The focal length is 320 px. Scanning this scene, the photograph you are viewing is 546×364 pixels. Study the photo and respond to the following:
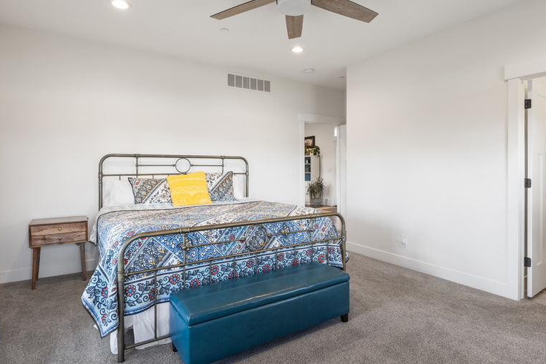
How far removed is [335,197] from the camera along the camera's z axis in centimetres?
861

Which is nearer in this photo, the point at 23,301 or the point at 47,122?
the point at 23,301

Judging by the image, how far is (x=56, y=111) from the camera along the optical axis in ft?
12.2

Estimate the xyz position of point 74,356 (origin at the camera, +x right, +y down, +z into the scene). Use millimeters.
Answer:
(-1227, 1088, 2125)

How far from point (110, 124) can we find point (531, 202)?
448 cm

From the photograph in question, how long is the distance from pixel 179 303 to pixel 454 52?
3418 millimetres

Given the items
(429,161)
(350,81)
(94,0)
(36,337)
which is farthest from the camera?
(350,81)

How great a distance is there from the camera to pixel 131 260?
6.70ft

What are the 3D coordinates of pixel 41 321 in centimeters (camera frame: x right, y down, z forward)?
(-177, 107, 263)

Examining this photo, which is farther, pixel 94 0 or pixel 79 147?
pixel 79 147

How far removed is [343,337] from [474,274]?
5.78 feet

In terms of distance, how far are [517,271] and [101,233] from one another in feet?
12.1

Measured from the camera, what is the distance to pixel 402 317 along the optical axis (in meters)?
2.49

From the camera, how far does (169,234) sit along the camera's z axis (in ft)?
6.92

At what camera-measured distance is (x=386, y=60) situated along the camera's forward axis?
3.96 meters

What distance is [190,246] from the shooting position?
7.13ft

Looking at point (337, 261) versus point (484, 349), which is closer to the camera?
point (484, 349)

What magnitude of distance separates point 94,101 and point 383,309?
3.79 meters

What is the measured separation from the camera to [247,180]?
4849 millimetres

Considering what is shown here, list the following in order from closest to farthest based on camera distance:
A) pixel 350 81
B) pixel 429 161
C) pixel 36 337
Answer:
pixel 36 337
pixel 429 161
pixel 350 81

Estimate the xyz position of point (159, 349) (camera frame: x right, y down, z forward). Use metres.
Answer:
(-0.73, 1.09, 2.18)

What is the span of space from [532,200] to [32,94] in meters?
5.06

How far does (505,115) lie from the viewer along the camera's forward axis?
283 centimetres
